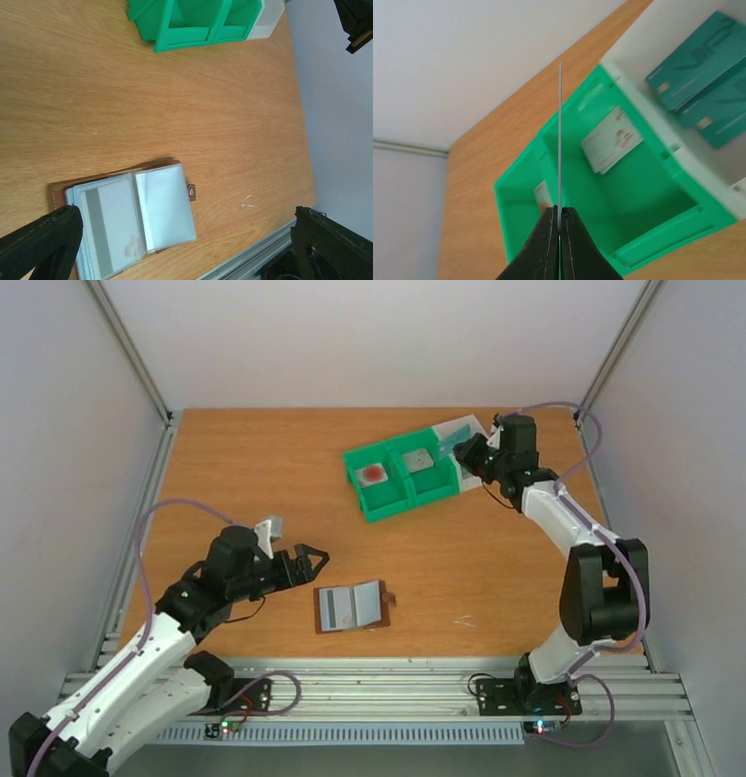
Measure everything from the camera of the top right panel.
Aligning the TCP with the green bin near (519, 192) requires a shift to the left.
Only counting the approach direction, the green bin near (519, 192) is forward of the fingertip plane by 21.6 centimeters.
